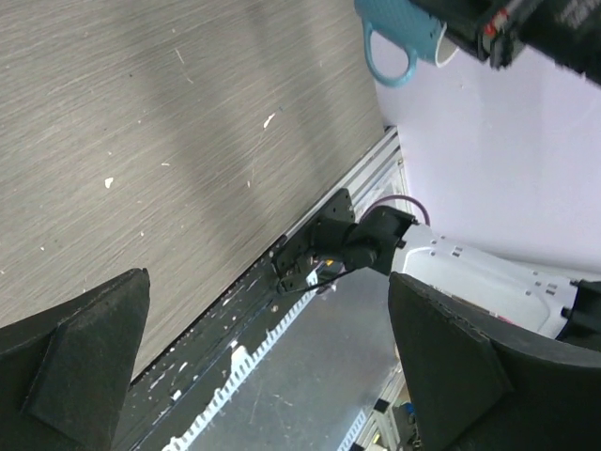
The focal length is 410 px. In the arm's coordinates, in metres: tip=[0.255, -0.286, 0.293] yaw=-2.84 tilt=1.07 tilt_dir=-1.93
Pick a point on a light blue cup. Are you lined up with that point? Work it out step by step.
Light blue cup: pixel (394, 23)
Going straight down, the gripper lands at: (22, 225)
Error right in the picture: about 0.259 m
Error up in the picture: about 0.182 m
Picture right, in the arm's axes = (cos(yaw), sin(yaw)) = (cos(-2.84), sin(-2.84)) = (-0.955, -0.297)
Picture up, in the arm's axes = (-sin(yaw), cos(yaw)) = (0.297, -0.955)
Move = error right * picture right + error up * picture up = 0.259 * (-0.955, -0.297) + 0.182 * (0.297, -0.955) = (-0.193, -0.251) m
New position = tip + move = (0.255, -0.286) + (-0.193, -0.251) = (0.062, -0.537) m
Distance to move = sqrt((-0.193)^2 + (-0.251)^2) = 0.317 m
Lined up (within 0.02 m)? 0.317 >= 0.02, so no
